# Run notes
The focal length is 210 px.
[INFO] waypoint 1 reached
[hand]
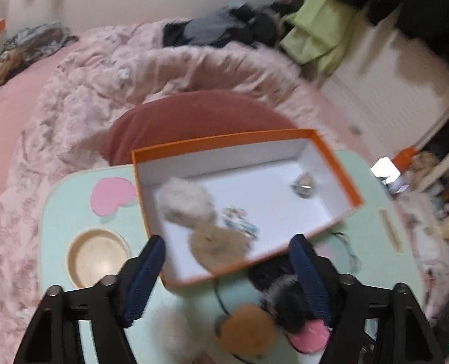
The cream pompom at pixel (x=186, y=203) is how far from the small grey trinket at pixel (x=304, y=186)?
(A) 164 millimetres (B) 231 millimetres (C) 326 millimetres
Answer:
(A) 164 millimetres
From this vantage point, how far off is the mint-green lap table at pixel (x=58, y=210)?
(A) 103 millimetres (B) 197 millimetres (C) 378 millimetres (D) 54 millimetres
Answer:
(B) 197 millimetres
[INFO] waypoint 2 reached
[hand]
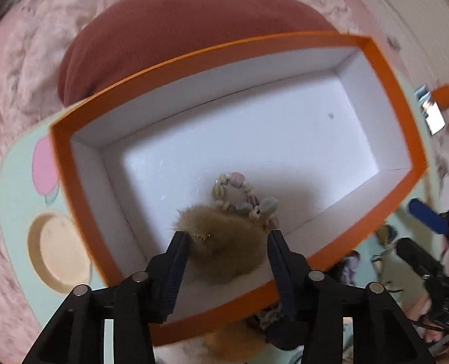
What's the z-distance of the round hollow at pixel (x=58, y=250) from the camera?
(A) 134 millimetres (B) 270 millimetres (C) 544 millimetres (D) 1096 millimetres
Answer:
(A) 134 millimetres
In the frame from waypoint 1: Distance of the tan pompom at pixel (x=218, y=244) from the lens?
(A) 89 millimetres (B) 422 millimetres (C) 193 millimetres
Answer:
(C) 193 millimetres
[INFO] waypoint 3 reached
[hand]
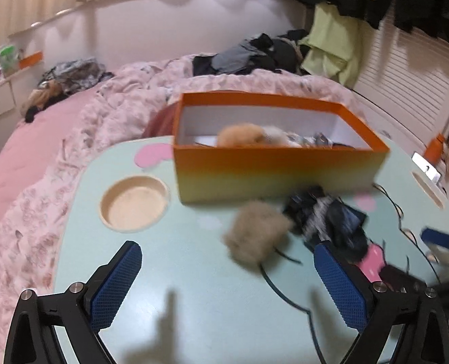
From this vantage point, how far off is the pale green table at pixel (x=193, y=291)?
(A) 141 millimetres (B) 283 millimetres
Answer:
(A) 141 millimetres
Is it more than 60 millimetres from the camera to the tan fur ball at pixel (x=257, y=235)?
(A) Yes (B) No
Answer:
(A) Yes
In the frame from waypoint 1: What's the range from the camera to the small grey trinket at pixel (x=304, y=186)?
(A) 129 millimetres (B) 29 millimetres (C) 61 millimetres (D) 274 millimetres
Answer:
(D) 274 millimetres
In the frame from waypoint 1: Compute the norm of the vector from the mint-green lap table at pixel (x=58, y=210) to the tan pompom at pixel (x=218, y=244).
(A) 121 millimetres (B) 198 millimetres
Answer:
(B) 198 millimetres
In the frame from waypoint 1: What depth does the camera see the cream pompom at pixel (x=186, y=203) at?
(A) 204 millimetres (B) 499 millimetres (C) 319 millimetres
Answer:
(A) 204 millimetres
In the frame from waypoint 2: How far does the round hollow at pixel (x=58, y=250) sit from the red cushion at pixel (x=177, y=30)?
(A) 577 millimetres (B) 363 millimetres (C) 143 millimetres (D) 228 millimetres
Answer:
(D) 228 millimetres
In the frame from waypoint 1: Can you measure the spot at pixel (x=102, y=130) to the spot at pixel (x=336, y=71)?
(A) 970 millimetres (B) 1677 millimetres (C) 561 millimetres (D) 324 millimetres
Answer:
(A) 970 millimetres
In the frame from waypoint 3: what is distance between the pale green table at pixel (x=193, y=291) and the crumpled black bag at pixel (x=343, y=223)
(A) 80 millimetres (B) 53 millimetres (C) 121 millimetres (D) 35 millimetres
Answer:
(C) 121 millimetres
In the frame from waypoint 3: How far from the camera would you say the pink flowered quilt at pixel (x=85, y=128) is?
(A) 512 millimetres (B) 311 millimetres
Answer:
(A) 512 millimetres
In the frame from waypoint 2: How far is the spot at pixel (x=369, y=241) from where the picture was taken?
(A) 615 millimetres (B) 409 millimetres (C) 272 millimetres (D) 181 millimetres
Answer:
(D) 181 millimetres
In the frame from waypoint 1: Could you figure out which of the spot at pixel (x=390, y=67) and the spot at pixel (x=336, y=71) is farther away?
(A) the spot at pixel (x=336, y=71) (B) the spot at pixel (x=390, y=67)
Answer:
(A) the spot at pixel (x=336, y=71)
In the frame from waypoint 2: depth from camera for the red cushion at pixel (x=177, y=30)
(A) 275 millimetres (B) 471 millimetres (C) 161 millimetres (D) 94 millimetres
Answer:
(C) 161 millimetres
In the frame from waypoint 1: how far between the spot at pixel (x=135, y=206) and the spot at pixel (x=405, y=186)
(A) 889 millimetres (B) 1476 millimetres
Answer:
(A) 889 millimetres
